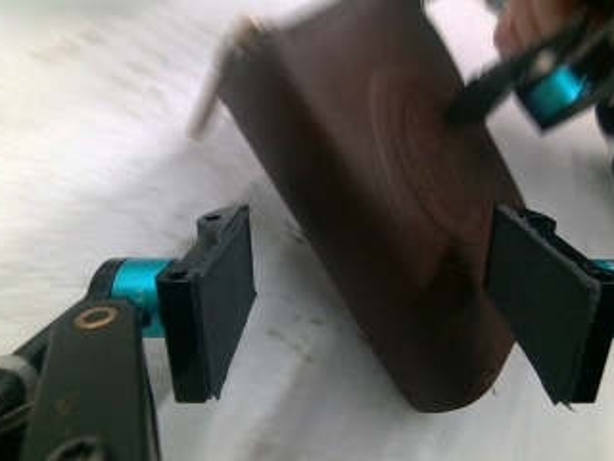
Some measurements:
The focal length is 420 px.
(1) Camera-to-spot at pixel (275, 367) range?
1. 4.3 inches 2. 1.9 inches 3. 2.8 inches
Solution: 1. 4.3 inches
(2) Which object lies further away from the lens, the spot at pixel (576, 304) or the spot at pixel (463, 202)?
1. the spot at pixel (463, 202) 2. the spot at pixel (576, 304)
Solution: 1. the spot at pixel (463, 202)
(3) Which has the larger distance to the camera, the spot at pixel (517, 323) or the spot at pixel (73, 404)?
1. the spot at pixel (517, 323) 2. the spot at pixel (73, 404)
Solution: 1. the spot at pixel (517, 323)
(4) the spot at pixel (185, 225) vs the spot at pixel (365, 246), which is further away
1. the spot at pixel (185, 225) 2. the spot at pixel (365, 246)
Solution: 1. the spot at pixel (185, 225)
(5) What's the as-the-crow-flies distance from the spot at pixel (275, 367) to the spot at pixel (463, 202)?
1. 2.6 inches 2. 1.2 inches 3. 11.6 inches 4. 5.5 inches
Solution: 1. 2.6 inches
